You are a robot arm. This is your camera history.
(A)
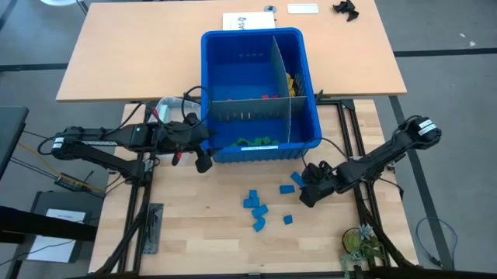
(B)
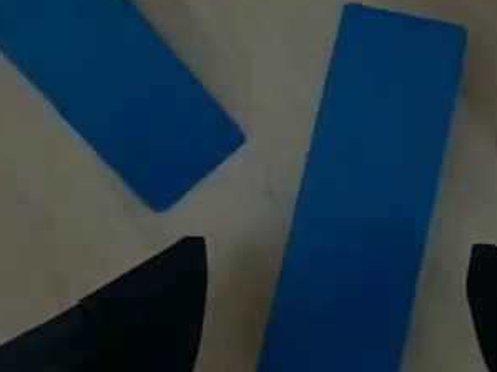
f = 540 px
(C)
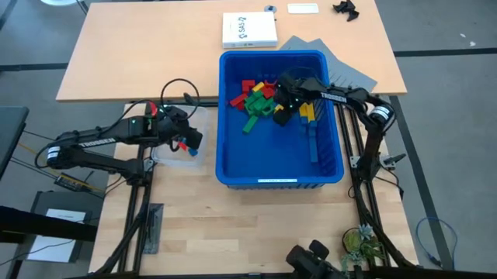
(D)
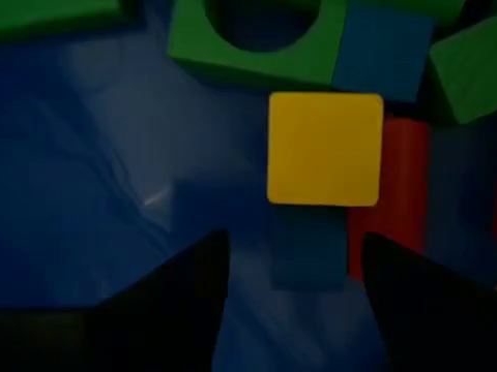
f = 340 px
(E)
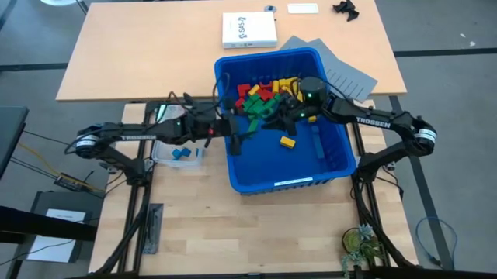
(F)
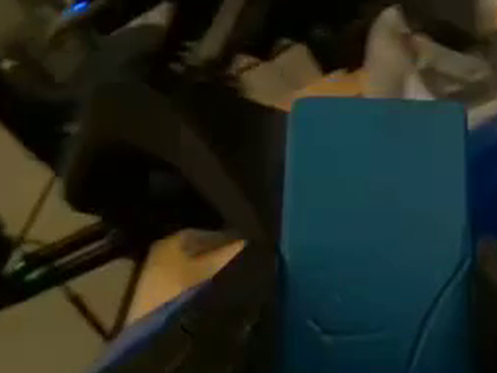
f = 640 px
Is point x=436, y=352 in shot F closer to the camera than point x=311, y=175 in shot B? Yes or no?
yes
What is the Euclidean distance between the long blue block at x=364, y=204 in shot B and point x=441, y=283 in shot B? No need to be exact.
~3 cm
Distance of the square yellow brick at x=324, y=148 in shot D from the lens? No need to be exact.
~9 cm
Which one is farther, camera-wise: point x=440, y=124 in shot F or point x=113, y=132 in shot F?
point x=113, y=132 in shot F
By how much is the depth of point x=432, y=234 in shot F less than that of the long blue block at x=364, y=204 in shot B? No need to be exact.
2 cm
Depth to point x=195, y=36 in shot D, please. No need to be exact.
~12 cm
